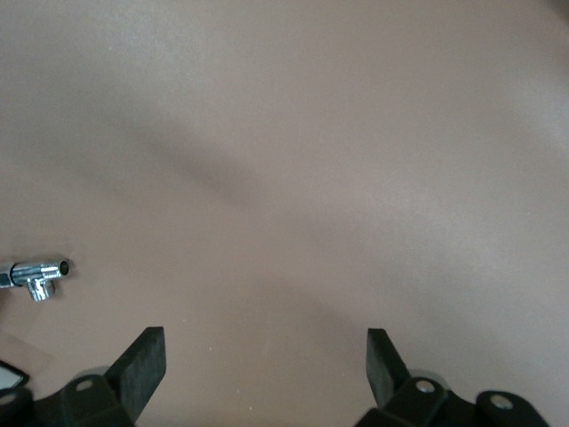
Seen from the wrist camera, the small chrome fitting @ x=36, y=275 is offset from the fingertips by 23 centimeters left.
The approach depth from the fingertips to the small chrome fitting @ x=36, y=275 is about 16 centimeters.
